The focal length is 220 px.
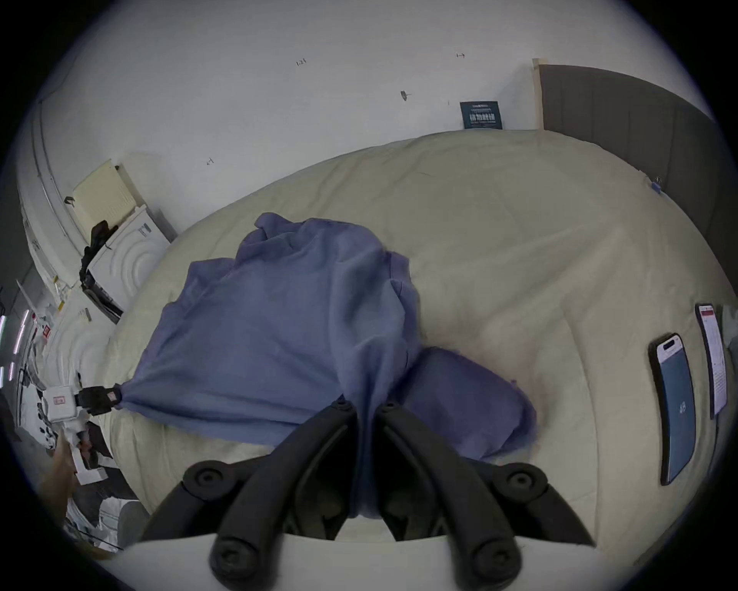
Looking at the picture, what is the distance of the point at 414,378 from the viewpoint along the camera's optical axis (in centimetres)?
14.0

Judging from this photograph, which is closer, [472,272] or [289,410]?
[289,410]

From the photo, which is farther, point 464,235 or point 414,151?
point 414,151

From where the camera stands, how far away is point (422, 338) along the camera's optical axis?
176 millimetres

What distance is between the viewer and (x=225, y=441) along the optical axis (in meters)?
0.151

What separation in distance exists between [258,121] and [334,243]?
927 mm

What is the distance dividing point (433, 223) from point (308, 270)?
16.8 centimetres

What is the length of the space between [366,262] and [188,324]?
10.96 inches

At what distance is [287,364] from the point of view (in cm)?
18.2

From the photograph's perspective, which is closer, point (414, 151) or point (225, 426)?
point (225, 426)

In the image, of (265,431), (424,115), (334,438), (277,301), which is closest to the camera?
(334,438)

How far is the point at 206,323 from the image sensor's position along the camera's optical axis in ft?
0.794

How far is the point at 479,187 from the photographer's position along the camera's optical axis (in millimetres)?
295

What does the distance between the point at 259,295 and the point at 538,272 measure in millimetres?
306

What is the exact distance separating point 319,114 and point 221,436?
3.351 ft

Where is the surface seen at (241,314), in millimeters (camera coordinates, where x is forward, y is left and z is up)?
(232, 152, -22)

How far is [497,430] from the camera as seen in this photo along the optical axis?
0.103 m

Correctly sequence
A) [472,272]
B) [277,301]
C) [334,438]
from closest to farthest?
[334,438] < [472,272] < [277,301]

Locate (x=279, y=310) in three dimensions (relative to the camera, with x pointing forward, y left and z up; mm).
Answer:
(217, 94, -15)

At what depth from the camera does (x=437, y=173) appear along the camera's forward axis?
14.32 inches

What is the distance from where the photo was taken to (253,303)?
23.5 cm

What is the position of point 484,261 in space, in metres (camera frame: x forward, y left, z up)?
(0.204, -0.119, 0.036)

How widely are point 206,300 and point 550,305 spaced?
1.378 feet
